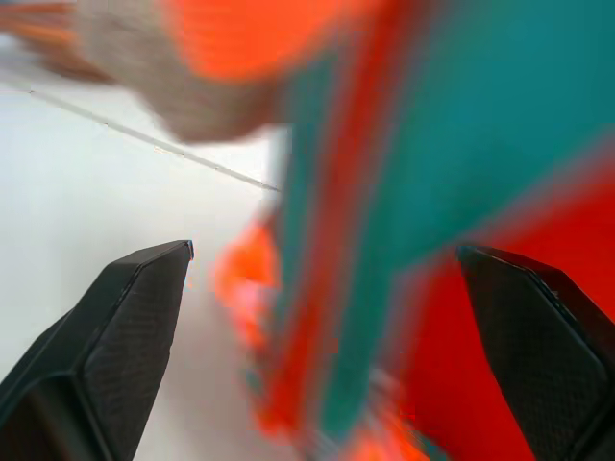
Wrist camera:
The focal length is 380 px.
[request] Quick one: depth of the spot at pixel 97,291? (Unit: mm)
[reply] 68 mm
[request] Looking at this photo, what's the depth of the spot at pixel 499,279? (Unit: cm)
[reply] 8.3 cm
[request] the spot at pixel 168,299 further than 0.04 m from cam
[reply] yes
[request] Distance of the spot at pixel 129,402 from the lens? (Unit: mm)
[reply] 67 mm
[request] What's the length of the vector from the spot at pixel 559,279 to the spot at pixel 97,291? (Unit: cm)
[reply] 8.6 cm
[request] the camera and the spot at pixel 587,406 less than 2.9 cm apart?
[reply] no
